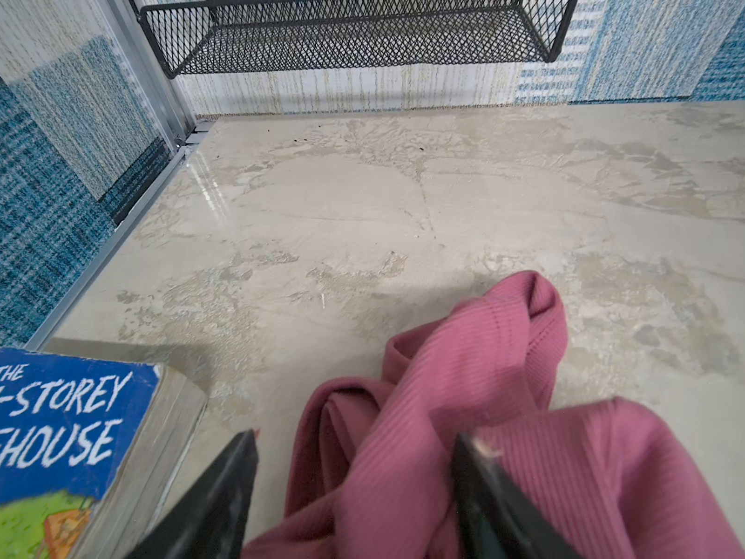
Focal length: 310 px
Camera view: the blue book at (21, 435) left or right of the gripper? The answer is left.
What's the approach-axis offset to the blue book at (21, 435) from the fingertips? About 40 millimeters, forward only.
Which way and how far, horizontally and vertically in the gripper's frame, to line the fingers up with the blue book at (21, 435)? Move 155 millimeters left and 44 millimeters down.
